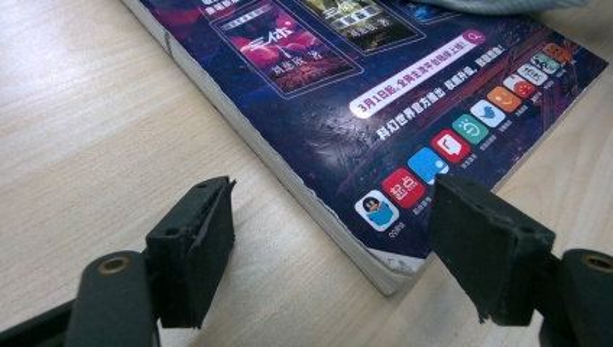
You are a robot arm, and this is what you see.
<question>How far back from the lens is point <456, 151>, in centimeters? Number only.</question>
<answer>12.2</answer>
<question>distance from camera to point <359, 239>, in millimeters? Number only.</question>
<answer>98</answer>
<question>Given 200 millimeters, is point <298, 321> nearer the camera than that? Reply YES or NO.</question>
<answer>YES</answer>
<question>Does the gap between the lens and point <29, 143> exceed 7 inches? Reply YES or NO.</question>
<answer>NO</answer>
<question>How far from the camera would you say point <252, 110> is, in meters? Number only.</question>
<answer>0.120</answer>
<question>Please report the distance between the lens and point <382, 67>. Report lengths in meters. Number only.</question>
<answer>0.142</answer>
